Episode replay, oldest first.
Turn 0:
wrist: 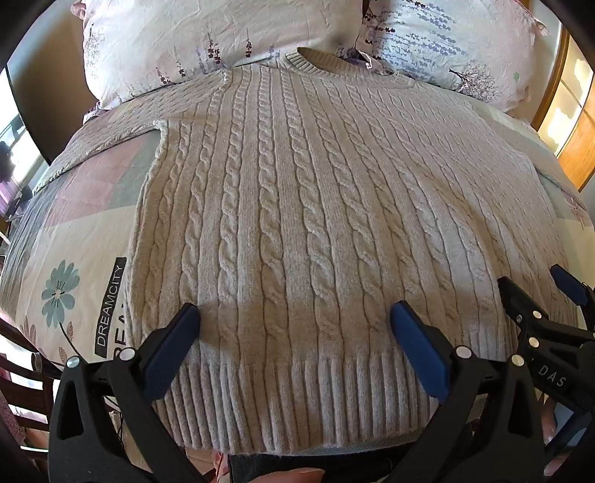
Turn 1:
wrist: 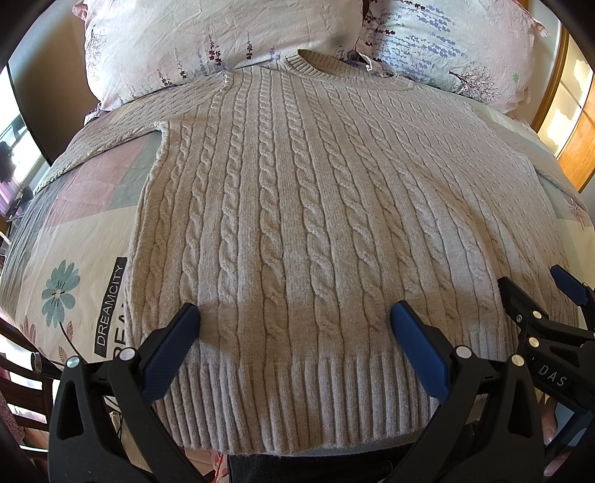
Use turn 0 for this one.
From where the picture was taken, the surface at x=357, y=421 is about 8.3 cm away.
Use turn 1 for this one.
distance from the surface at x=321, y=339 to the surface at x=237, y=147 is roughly 15.6 cm
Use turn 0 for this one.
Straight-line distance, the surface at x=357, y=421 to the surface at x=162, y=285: 13.0 cm.
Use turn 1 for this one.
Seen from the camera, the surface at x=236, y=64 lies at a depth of 28.2 cm.
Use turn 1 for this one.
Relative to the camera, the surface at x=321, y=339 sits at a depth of 10.3 cm.
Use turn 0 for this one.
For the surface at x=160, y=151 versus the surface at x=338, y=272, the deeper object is the surface at x=160, y=151.
